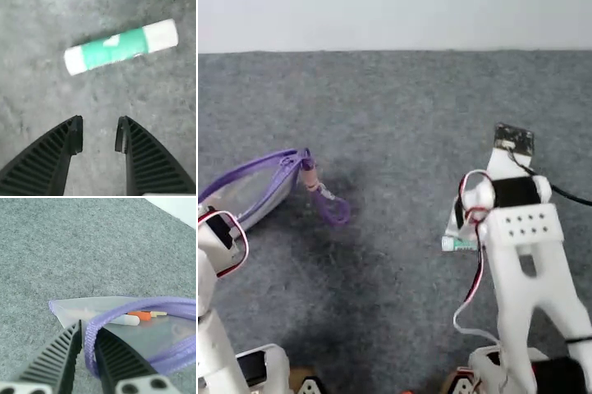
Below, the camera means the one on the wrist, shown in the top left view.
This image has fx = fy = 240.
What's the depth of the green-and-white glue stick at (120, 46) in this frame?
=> Estimated at 6.9 inches.
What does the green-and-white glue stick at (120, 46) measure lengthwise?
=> It comes to about 3.3 inches.
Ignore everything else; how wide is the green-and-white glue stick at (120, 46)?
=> Maybe 0.7 inches.
